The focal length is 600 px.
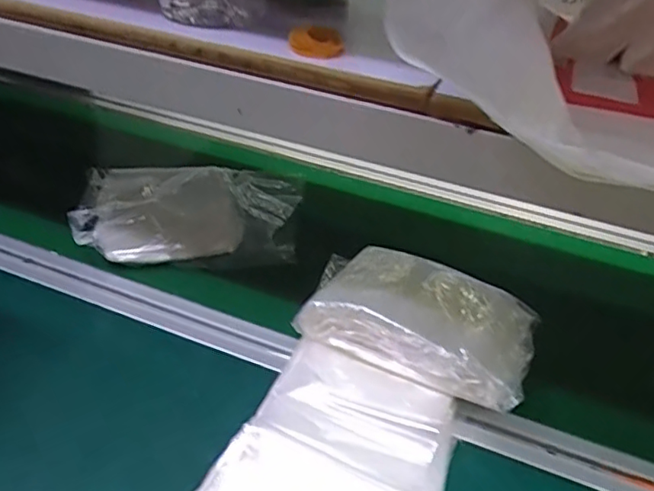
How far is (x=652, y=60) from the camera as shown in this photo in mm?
416

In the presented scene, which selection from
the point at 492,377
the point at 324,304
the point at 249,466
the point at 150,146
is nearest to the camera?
the point at 249,466

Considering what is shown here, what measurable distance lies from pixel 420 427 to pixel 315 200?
0.901ft

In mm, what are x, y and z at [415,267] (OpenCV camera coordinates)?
(77, 20, 525)

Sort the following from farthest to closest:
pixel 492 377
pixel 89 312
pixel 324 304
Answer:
pixel 89 312 → pixel 324 304 → pixel 492 377

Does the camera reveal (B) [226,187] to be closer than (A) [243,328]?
No

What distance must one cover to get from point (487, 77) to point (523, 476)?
0.888 ft

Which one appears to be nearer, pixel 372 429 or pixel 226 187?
pixel 372 429

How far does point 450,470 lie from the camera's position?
40.3 cm

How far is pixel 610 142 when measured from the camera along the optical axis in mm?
310

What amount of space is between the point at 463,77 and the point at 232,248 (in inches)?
12.70

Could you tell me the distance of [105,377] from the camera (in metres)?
0.455

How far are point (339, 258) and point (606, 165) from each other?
0.292m

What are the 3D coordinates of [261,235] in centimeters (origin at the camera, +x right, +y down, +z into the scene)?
(-6.1, -0.9, 55.3)

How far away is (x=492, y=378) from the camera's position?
42.1 centimetres

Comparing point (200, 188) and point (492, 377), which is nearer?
point (492, 377)

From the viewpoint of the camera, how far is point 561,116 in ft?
1.018

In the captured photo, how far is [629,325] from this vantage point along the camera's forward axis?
725 millimetres

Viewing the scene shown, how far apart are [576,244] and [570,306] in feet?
0.269

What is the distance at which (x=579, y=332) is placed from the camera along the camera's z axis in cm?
72.3

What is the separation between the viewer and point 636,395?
29.96 inches

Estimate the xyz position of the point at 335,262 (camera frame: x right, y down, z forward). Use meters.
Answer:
(0.007, 0.015, 0.519)

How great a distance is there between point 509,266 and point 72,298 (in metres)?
0.447
